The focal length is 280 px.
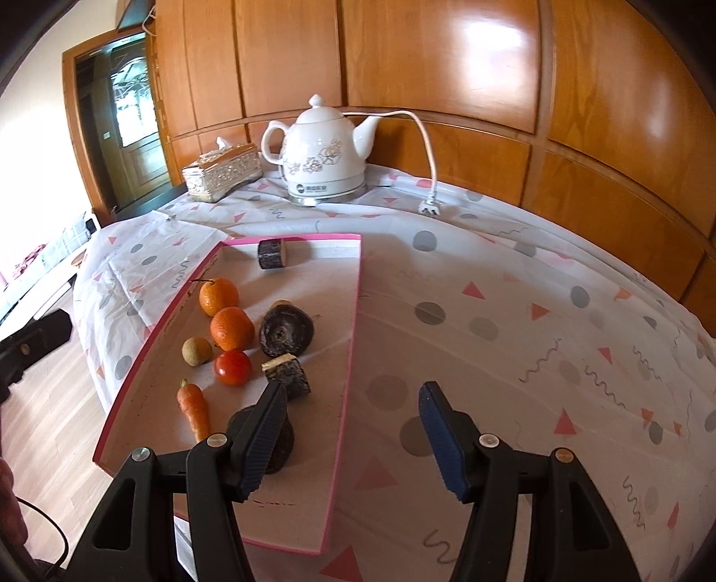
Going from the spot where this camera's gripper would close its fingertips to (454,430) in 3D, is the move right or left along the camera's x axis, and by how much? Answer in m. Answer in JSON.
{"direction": "right", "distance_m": 0.032}

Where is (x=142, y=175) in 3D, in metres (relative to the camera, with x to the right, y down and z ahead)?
(-2.971, -1.937, 2.685)

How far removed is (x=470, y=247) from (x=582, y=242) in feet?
0.750

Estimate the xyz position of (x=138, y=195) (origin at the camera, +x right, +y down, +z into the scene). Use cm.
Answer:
(-302.4, -164.6, 276.5)

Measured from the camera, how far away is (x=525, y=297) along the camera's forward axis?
26.9 centimetres

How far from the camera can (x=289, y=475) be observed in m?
0.152

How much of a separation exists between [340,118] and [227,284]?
339 millimetres

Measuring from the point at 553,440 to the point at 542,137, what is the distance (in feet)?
1.373

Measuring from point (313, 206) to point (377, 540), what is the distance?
1.499ft

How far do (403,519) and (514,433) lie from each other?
10.3cm

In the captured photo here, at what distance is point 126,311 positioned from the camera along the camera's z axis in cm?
27.8

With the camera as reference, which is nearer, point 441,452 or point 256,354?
point 441,452

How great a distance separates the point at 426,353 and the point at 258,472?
0.575 ft

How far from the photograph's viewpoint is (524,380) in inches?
7.75

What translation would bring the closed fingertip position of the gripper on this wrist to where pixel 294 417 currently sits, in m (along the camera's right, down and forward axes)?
(-0.042, 0.038, 0.053)

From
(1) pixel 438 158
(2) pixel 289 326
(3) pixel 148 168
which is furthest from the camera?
(3) pixel 148 168

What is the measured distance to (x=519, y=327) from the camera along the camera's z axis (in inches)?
9.45

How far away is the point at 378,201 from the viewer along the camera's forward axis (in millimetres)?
439

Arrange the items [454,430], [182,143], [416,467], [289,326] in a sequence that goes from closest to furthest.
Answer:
[454,430] < [416,467] < [289,326] < [182,143]

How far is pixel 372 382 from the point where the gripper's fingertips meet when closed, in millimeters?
77

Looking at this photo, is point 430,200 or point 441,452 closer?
point 441,452

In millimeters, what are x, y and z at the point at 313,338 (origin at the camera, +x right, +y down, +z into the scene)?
(-33, 23, 235)

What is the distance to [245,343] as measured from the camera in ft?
0.696

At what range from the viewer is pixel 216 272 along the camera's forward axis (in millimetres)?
310

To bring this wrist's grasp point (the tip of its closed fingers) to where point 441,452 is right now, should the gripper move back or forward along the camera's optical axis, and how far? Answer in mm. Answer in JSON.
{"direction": "back", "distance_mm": 48}

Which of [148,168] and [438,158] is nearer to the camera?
[438,158]

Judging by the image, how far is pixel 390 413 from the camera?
18.5cm
